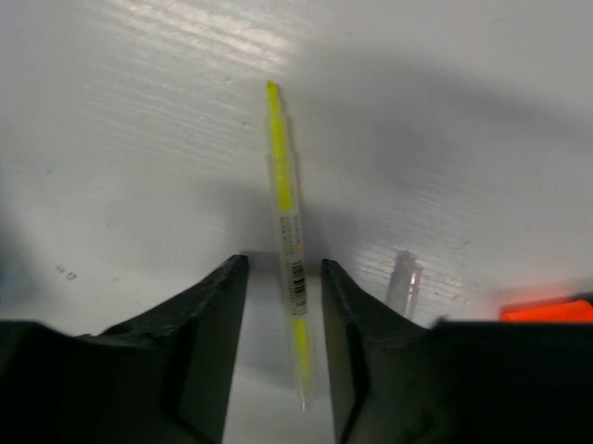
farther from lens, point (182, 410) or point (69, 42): point (69, 42)
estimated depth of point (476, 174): 0.14 metres
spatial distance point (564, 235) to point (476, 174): 0.05 metres
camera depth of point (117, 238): 0.15 metres
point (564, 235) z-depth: 0.15 metres
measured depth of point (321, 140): 0.13 metres
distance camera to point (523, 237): 0.15 metres
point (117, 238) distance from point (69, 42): 0.07 metres
